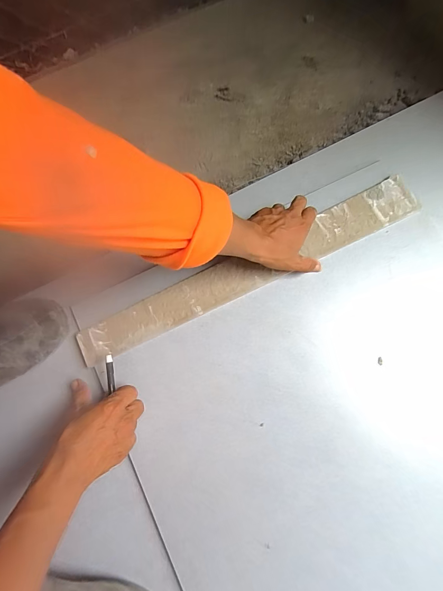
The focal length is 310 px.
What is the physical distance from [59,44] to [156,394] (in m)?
0.774

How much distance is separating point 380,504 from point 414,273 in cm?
35.0

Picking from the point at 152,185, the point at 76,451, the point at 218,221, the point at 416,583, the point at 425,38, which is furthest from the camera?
the point at 425,38

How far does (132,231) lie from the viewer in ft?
0.780

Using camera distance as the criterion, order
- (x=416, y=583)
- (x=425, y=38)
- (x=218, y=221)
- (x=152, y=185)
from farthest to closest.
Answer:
(x=425, y=38), (x=416, y=583), (x=218, y=221), (x=152, y=185)

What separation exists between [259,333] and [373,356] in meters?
0.177

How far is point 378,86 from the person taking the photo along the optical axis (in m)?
0.654

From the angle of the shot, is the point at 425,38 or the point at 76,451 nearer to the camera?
the point at 76,451

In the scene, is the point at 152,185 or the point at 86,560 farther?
the point at 86,560

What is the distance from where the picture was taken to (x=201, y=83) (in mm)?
658

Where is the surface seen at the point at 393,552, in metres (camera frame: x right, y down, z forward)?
(0.234, 0.351, 0.424)

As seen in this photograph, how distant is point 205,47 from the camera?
2.216 feet

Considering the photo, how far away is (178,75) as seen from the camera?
2.196 feet

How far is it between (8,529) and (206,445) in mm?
247

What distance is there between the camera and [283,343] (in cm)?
48.4

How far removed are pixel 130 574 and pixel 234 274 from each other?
450 mm

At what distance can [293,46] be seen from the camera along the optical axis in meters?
0.676

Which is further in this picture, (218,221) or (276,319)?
(276,319)

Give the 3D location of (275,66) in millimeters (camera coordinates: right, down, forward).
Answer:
(115, -489, 664)

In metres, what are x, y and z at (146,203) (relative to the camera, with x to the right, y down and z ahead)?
(-0.057, -0.070, 0.236)

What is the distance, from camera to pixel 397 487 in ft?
1.431

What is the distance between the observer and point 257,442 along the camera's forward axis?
0.455 metres

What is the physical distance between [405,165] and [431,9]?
0.355 meters
